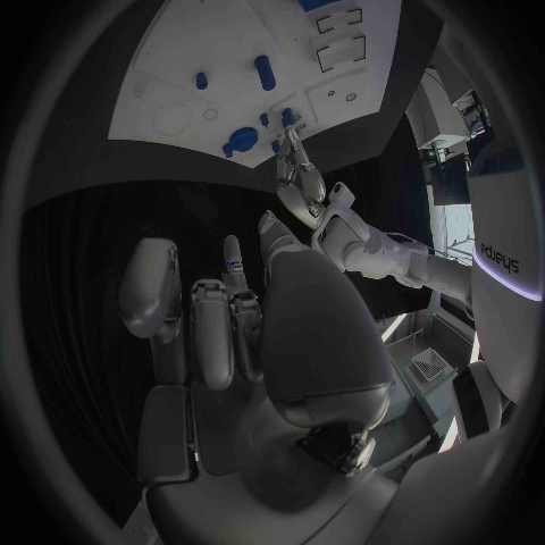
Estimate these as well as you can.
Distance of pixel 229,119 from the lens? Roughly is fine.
about 8 in
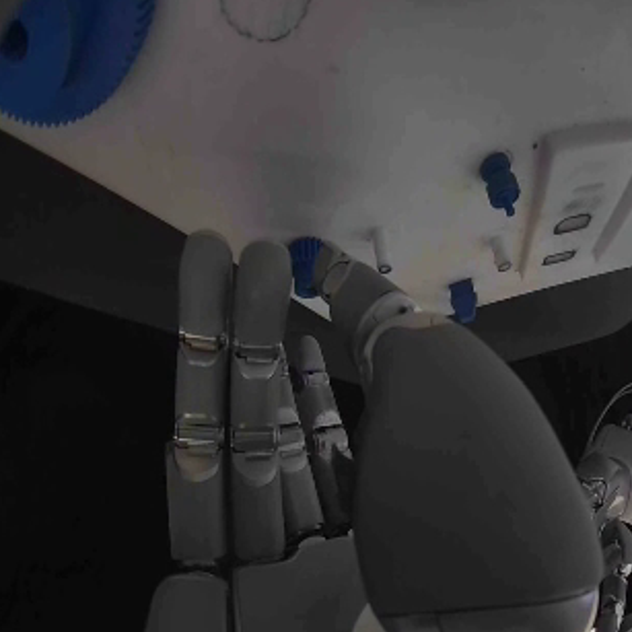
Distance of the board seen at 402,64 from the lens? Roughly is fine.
about 3 in
